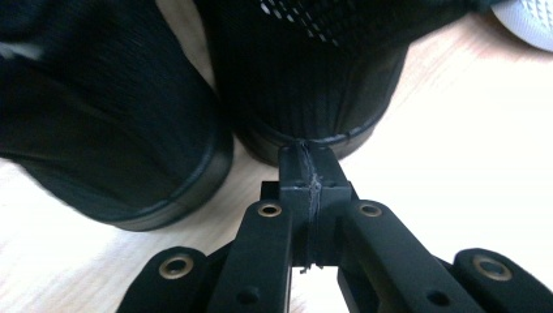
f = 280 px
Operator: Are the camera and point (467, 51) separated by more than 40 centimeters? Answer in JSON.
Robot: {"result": false}
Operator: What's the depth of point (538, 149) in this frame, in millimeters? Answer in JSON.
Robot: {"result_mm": 175}
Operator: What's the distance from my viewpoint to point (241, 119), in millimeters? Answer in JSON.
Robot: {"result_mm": 139}
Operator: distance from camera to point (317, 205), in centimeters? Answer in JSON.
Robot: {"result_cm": 8.0}
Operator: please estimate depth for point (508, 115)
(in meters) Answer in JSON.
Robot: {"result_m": 0.178}
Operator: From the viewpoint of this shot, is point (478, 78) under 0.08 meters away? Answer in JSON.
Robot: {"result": false}
